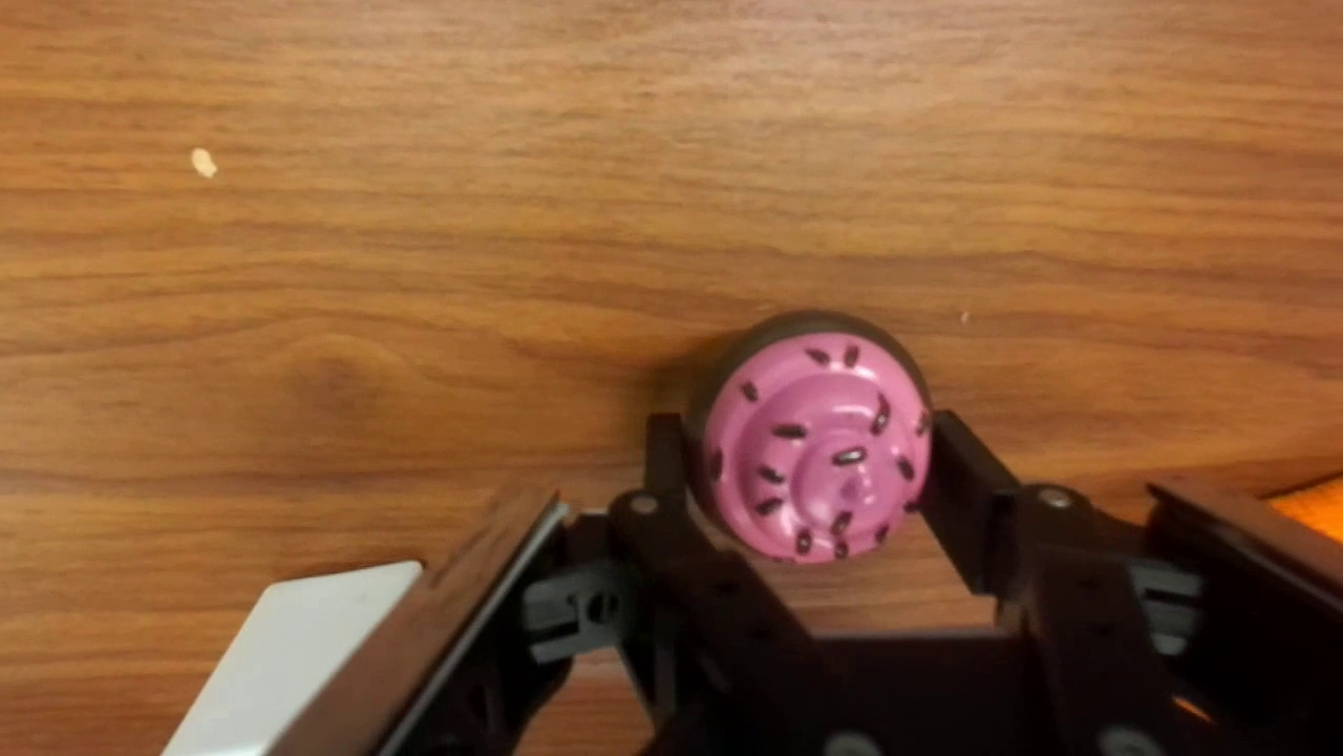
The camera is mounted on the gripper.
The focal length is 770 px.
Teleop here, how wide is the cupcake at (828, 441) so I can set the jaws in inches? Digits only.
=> 1.8
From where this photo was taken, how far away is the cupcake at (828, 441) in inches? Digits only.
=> 5.6
